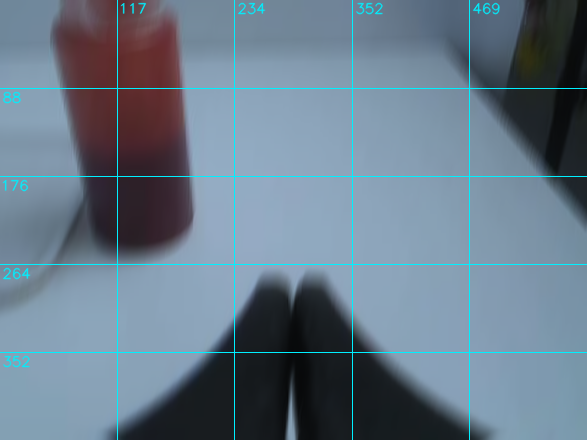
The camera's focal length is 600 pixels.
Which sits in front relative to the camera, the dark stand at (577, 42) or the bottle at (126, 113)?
The closer one is the bottle.
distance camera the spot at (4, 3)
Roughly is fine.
Depth: 64 cm.
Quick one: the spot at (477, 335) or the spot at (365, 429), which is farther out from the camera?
The spot at (477, 335), it's more distant.
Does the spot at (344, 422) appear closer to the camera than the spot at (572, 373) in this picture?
Yes
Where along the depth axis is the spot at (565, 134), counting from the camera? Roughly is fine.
75 cm or so.
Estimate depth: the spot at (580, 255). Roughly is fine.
Estimated at 41 cm.
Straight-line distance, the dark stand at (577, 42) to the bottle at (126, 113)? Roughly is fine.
Just about 58 cm.
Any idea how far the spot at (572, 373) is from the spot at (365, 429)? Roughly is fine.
About 30 cm.
